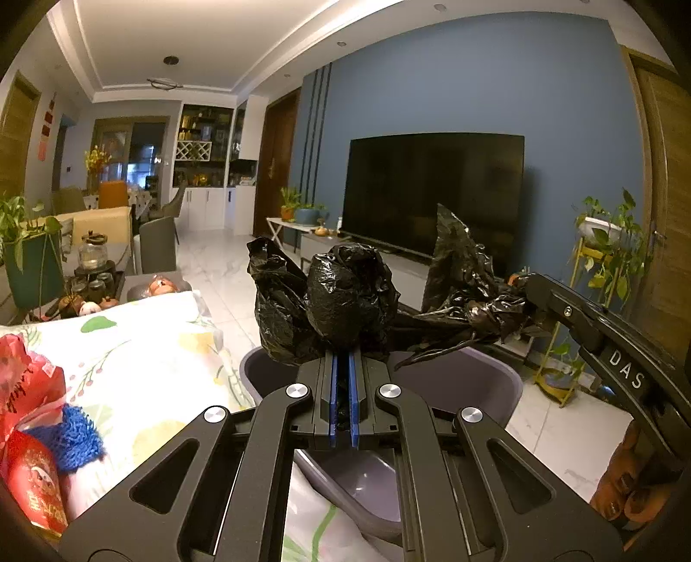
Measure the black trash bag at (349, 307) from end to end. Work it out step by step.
True size ≈ 4.5 cm
Opposite edges: (342, 350), (360, 243)
Size in pixels = sqrt((360 - 342)^2 + (350 - 243)^2) = 109 px
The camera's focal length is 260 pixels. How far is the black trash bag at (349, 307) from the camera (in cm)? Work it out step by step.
Depth = focal length * true size / size in pixels = 260 * 4.5 / 109 = 10.7 cm
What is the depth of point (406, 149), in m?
1.624
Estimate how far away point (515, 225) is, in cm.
114.5
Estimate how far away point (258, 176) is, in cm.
396.3
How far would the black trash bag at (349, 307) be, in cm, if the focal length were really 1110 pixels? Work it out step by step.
Depth = focal length * true size / size in pixels = 1110 * 4.5 / 109 = 45.8 cm
